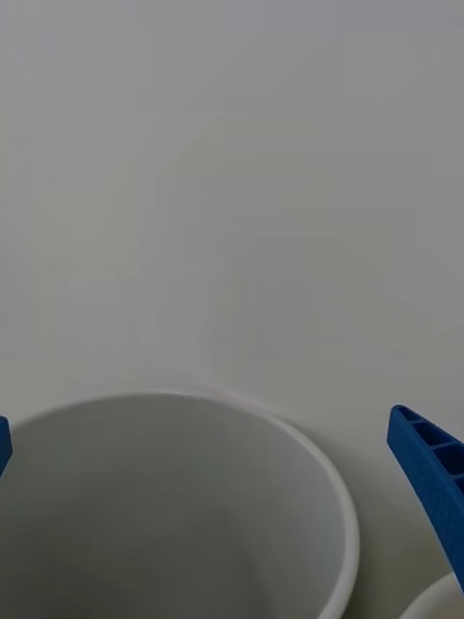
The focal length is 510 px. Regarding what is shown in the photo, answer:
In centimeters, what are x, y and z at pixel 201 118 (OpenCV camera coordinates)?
(-1.7, -11.0, 28.5)

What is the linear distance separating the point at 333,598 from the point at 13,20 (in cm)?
41.1

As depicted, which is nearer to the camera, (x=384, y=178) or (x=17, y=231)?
(x=384, y=178)

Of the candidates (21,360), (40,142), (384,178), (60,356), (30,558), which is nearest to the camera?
(384,178)

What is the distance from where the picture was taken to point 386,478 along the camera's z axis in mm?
280

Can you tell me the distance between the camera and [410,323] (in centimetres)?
24.4

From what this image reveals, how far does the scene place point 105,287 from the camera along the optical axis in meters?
0.372

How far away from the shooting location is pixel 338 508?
25.5 cm

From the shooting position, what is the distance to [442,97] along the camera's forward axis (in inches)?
8.36

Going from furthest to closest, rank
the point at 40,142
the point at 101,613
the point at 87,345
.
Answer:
the point at 87,345, the point at 40,142, the point at 101,613

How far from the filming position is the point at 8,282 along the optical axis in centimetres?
45.2

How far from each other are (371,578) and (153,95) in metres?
0.311

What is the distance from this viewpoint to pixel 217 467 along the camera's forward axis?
12.81 inches

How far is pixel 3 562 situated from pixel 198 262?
0.206 metres

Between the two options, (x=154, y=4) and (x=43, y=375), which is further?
(x=43, y=375)

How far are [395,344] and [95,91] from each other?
24.7 cm

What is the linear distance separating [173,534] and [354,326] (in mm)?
190

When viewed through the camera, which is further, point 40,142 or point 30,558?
point 40,142

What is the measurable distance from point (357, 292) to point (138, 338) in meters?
0.171

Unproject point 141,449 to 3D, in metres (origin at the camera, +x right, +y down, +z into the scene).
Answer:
(-0.059, 0.091, 0.335)

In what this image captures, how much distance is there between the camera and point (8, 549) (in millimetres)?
291

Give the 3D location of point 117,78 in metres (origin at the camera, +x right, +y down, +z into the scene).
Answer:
(-0.073, -0.148, 0.312)

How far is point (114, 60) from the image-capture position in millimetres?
309
